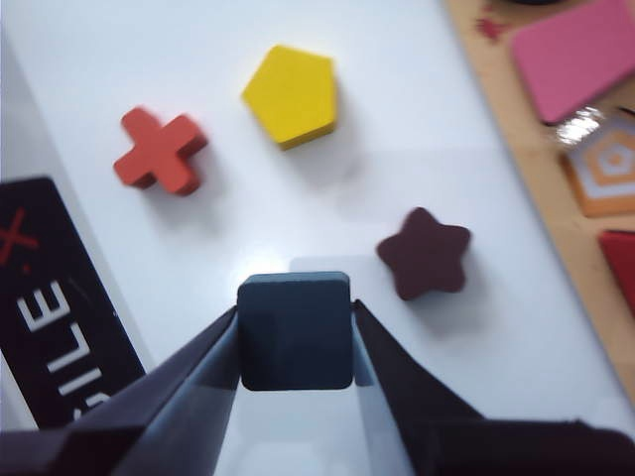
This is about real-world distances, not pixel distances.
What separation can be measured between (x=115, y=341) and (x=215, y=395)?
0.518ft

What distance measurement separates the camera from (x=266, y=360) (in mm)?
112

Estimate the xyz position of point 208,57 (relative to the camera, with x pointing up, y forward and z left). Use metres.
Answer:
(0.071, 0.179, 0.045)

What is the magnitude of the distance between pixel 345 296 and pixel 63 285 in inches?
7.02

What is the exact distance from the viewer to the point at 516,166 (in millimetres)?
168

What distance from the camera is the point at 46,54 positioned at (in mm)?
183

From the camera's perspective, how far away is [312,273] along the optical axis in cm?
11.8

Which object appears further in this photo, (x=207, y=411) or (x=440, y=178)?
(x=440, y=178)

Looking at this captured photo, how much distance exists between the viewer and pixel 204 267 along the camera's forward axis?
0.181 meters

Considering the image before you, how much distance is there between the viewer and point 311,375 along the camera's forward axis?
111 mm

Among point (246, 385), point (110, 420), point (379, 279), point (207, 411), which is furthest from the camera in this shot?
point (379, 279)

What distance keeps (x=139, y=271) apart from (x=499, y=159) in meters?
0.147

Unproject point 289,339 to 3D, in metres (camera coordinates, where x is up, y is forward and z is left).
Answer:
(-0.025, 0.111, 0.008)

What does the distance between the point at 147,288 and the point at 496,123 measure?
150 millimetres

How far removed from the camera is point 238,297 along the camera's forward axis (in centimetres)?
11.1

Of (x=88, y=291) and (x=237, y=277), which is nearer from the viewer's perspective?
(x=237, y=277)

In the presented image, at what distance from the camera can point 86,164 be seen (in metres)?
0.183

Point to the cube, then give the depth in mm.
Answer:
(295, 330), 110 mm
